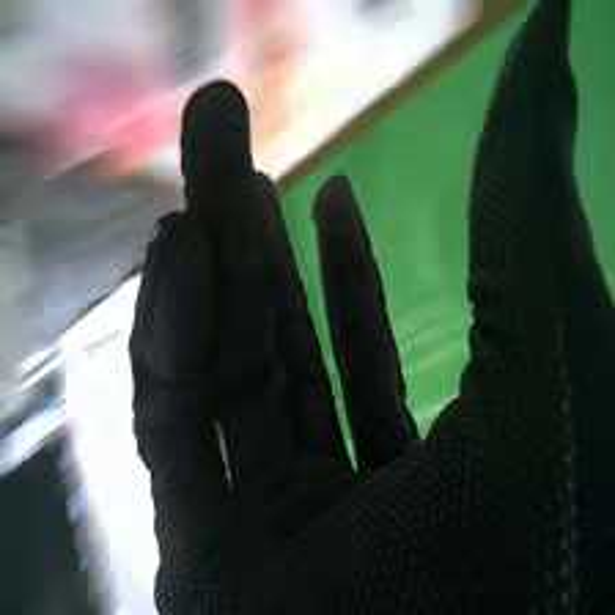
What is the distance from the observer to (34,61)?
172mm

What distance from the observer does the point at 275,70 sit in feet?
0.88

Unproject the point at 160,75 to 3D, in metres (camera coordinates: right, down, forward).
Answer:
(-0.104, -0.089, 0.213)

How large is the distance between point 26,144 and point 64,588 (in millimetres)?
628

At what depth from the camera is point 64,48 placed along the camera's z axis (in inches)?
6.79

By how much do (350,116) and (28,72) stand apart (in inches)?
12.14

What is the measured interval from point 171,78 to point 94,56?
0.159ft

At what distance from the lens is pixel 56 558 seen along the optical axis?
615mm

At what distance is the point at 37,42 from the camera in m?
0.17

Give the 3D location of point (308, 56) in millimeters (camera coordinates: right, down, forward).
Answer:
(-1, -125, 275)

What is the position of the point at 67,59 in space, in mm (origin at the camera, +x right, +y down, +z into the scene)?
(-141, -80, 178)

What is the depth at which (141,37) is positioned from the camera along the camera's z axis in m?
0.18

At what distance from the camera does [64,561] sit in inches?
24.61

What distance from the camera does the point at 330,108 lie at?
35.9 cm

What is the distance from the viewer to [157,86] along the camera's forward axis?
219mm

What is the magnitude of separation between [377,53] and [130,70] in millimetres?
226
